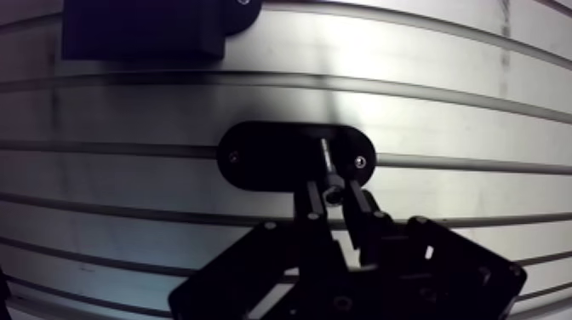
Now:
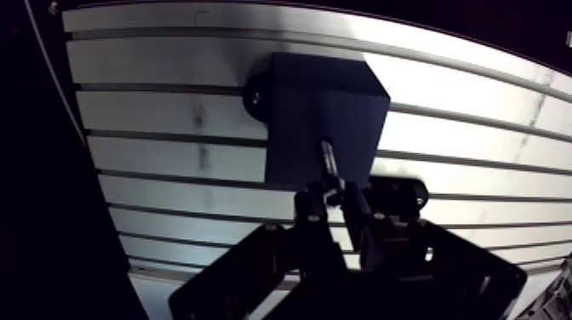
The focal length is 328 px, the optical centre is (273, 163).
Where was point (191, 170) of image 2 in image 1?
[46, 131]
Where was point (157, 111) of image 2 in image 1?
[19, 54]
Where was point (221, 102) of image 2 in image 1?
hidden
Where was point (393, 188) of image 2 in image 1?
[309, 137]
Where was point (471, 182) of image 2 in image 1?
[444, 133]
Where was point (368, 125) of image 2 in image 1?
out of view
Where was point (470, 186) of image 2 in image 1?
[446, 142]
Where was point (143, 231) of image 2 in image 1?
[12, 235]
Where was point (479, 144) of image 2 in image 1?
[436, 61]
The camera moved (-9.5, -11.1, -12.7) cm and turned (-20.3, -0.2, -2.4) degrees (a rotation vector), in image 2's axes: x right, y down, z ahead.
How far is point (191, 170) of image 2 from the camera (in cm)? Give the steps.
Same point in image 1: (46, 131)
Lens distortion: too large to triangulate
Depth ≈ 31.5 cm
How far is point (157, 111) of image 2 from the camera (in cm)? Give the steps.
Same point in image 1: (19, 54)
Lens distortion: too large to triangulate
Depth ≈ 27.6 cm
